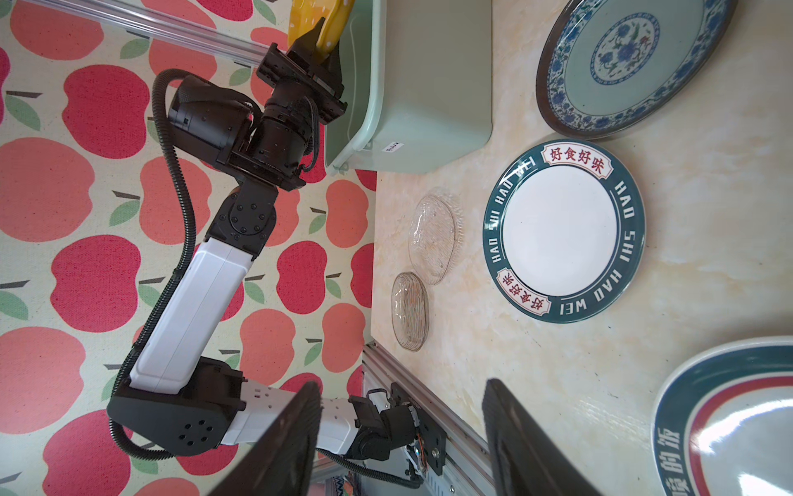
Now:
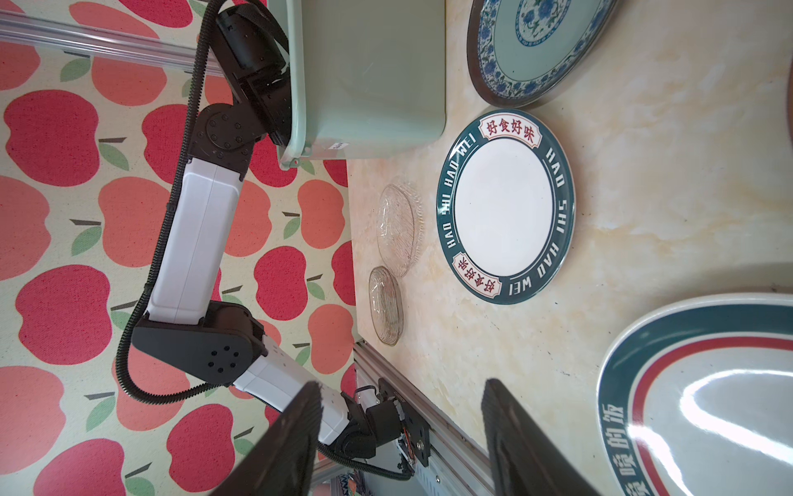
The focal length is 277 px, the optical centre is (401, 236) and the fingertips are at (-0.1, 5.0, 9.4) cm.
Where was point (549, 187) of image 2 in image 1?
[614, 217]
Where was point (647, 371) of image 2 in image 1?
[709, 401]
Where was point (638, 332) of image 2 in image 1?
[703, 363]
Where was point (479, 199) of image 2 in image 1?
[532, 220]
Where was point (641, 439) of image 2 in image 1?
[697, 464]
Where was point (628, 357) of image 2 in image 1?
[690, 386]
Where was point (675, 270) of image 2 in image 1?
[746, 309]
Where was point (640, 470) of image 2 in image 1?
[693, 494]
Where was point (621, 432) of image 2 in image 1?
[676, 457]
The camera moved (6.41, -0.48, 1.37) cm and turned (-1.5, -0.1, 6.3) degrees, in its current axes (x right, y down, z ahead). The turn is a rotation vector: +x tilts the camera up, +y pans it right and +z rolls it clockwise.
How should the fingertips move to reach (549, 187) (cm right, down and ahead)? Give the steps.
In image 1: (614, 217)
Lens distortion: small
Corrected for the turn = (614, 217) rotated by (1.5, 0.1, -6.3) degrees = (612, 186)
Disparity in x = 612 − 549 = 63 px
Pixels from centre = 612 − 401 = 211 px
Depth = (focal length × move right − pixels from centre × move ahead) ÷ disparity = (277 × 6.41 − 211 × 1.37) ÷ 63 = (1775.57 − 289.07) ÷ 63 = 1486.5 ÷ 63 = 23.6 cm
Right of the camera ≈ 12.5 cm
Down from the camera ≈ -3.9 cm
From the fingertips = (right, down, depth) − fingertips = (12.5, -3.9, 23.6) − (-0.1, 5.0, 9.4) = (12.6, -8.9, 14.2) cm
Would the fingertips close on that exact spot? no
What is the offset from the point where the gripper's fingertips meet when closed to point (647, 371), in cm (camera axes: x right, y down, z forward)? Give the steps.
In image 1: (709, 401)
Lens distortion: small
Corrected for the turn = (709, 401) rotated by (1.5, 0.1, -6.3) degrees = (722, 357)
Disparity in x = 722 − 647 = 75 px
Pixels from centre = 722 − 401 = 321 px
Depth = (focal length × move right − pixels from centre × move ahead) ÷ disparity = (277 × 6.41 − 321 × 1.37) ÷ 75 = (1775.57 − 439.77) ÷ 75 = 1335.8 ÷ 75 = 17.8 cm
Right of the camera ≈ 15.8 cm
Down from the camera ≈ 8.2 cm
From the fingertips = (right, down, depth) − fingertips = (15.8, 8.2, 17.8) − (-0.1, 5.0, 9.4) = (15.9, 3.2, 8.4) cm
Would the fingertips close on that exact spot? no
